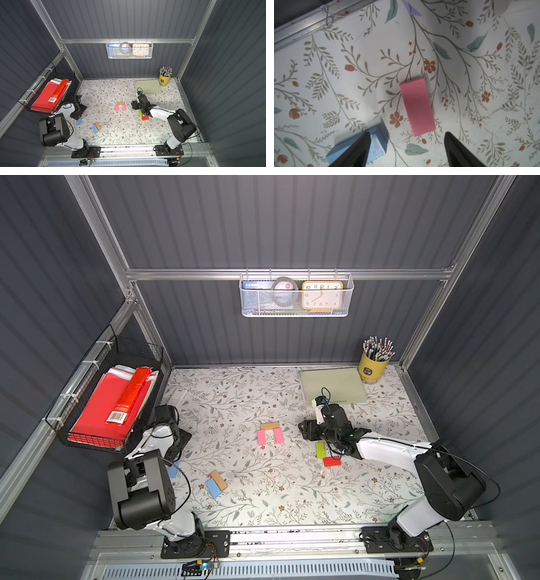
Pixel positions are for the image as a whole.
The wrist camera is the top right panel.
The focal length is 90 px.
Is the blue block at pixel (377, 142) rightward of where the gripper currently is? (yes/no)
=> No
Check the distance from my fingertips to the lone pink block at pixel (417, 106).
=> About 30 mm
